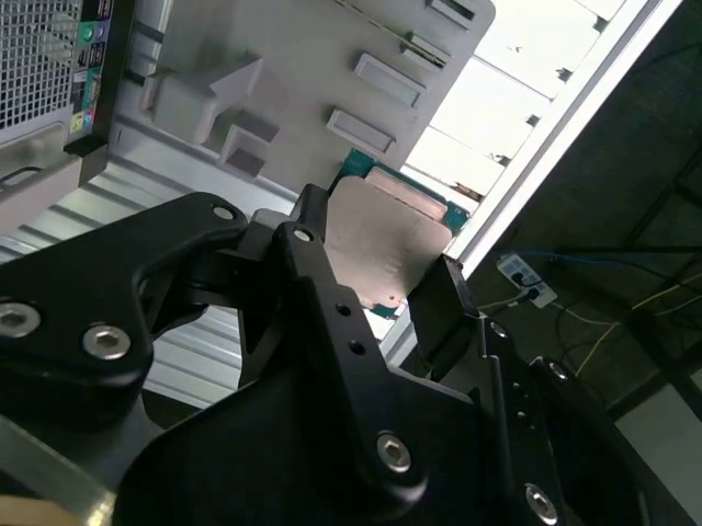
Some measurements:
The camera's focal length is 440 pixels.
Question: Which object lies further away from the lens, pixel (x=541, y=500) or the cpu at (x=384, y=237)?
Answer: the cpu at (x=384, y=237)

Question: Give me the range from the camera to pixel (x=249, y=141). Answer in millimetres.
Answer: ~375 mm

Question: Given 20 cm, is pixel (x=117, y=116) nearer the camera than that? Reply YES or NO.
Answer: NO

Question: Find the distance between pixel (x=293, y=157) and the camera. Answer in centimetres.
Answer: ~38.2 cm

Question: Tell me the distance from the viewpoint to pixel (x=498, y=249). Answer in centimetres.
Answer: ~131.6 cm

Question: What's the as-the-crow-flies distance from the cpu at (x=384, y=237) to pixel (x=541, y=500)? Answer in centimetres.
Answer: ~9.5 cm

